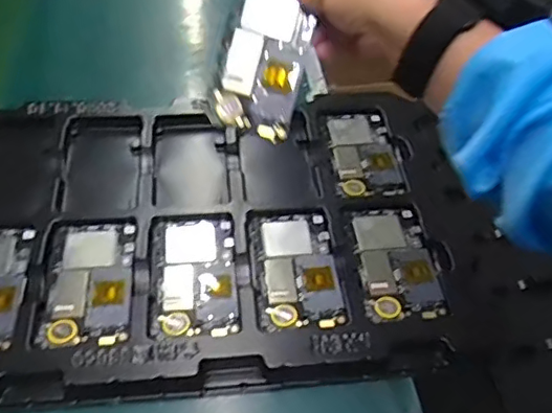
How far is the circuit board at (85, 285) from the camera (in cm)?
46.9
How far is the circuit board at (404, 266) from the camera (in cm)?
50.3
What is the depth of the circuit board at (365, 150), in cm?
59.4
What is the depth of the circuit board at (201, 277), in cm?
48.3
